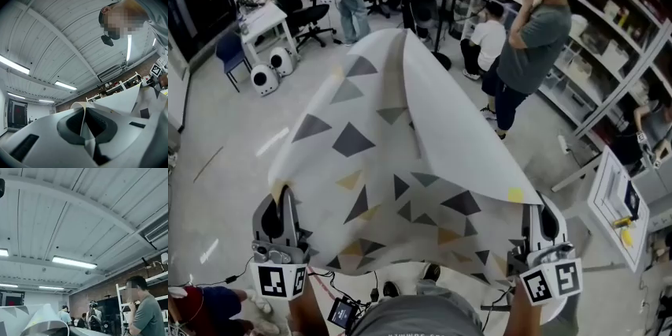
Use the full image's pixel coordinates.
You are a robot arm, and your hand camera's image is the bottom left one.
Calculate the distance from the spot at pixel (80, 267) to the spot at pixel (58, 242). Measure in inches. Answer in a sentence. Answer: The spot at pixel (80, 267) and the spot at pixel (58, 242) sit about 53.3 inches from each other.
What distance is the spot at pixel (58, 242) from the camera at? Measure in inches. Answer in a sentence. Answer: The range from the camera to the spot at pixel (58, 242) is 85.9 inches.
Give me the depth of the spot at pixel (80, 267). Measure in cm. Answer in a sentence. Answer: The distance between the lens and the spot at pixel (80, 267) is 320.2 centimeters.
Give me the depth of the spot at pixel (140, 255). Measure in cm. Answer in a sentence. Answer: The spot at pixel (140, 255) is at a depth of 294.7 centimeters.
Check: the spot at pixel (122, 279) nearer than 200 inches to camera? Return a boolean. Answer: true
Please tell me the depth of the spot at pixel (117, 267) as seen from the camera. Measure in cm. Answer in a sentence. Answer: The z-distance from the camera to the spot at pixel (117, 267) is 357.5 centimeters.
